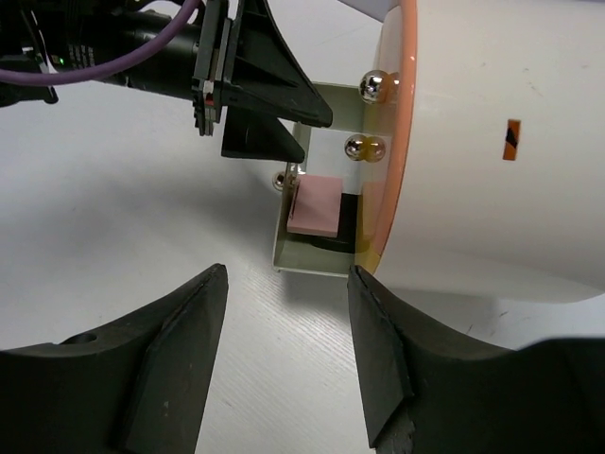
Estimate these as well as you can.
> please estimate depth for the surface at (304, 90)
263 millimetres.
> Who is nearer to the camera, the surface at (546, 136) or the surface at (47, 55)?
The surface at (546, 136).
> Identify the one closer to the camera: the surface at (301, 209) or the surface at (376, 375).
The surface at (376, 375).
